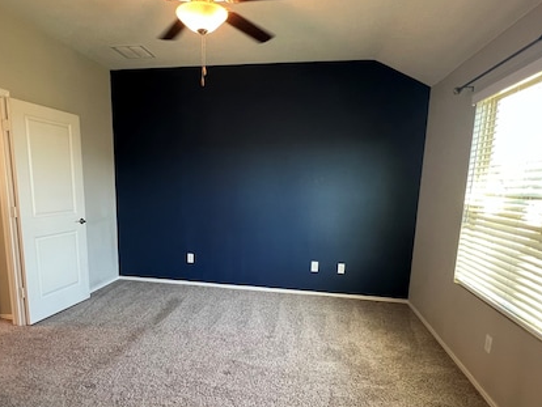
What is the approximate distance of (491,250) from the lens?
239cm

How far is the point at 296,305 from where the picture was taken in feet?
12.2

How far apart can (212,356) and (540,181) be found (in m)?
2.41

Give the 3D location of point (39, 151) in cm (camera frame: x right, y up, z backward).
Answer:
(-214, 47, -299)

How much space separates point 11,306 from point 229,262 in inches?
92.0

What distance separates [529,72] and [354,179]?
199 cm

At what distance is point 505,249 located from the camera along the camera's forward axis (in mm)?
2235

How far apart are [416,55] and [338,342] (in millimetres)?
2659

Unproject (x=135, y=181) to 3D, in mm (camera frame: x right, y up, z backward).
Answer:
(-1796, 270, -4315)

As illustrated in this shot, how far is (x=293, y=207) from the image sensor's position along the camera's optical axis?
13.4ft

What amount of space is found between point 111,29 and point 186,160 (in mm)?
1566

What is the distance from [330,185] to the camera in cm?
401

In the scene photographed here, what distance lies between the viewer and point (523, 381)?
1.89 m

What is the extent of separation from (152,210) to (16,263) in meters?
1.75

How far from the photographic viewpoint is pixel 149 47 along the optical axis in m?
3.51

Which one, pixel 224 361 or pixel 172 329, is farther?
pixel 172 329

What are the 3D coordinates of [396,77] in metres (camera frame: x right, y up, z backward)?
(1.31, 1.31, -3.89)

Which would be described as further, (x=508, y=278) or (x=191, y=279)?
(x=191, y=279)

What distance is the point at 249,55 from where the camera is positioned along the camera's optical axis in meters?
3.77

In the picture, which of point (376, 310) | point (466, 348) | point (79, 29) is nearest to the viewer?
point (466, 348)

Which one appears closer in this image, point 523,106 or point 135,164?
point 523,106

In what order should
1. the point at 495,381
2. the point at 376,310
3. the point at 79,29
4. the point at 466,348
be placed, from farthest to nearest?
1. the point at 376,310
2. the point at 79,29
3. the point at 466,348
4. the point at 495,381

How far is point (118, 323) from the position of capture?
2.99m
